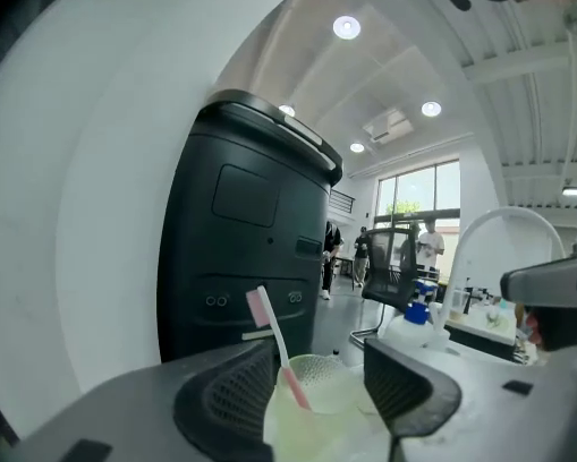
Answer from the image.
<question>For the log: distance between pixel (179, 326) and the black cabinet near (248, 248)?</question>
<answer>9.6 inches.</answer>
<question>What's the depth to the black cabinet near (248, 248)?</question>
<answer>16.4 inches.</answer>
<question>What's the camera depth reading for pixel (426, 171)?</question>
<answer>170.0 inches.</answer>
